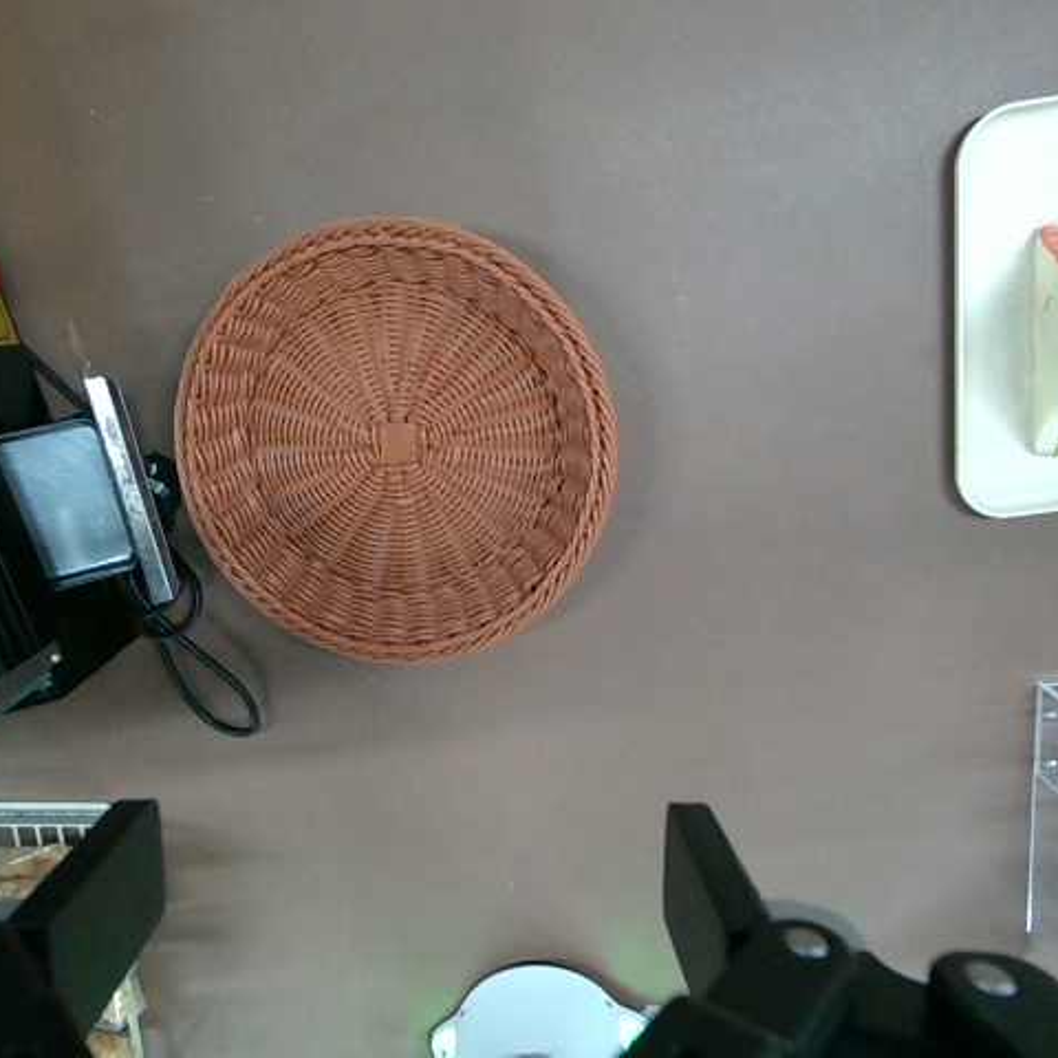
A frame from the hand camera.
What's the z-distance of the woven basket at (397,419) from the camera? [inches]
23.3 in
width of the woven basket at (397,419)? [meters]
0.286 m
